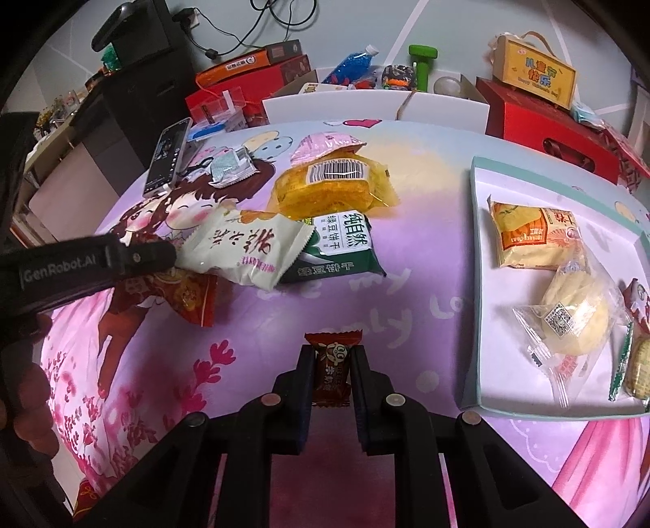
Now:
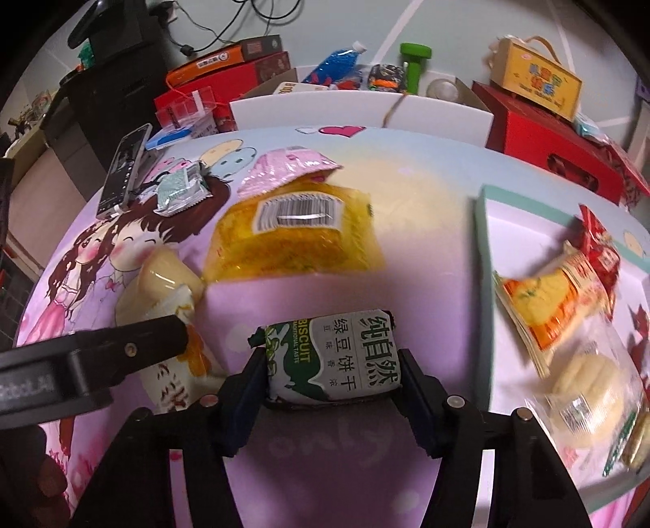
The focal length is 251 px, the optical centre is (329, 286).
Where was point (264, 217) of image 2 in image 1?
[314, 174]
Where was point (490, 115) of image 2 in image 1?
[487, 105]
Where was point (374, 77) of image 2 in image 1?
[387, 77]
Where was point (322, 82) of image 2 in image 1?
[341, 82]
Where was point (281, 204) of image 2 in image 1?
[325, 166]
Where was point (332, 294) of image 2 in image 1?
hidden
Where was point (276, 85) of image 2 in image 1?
[300, 85]
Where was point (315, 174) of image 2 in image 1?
[347, 148]
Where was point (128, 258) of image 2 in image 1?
[186, 219]
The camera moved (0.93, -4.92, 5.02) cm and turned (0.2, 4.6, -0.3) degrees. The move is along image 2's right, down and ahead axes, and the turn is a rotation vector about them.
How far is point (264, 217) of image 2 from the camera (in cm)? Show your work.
Match in image 1: (314, 174)
Lens distortion: too large to triangulate
Depth: about 12.9 cm
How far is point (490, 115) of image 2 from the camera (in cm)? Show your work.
Match in image 1: (487, 105)
Lens distortion: too large to triangulate
Depth: about 22.8 cm
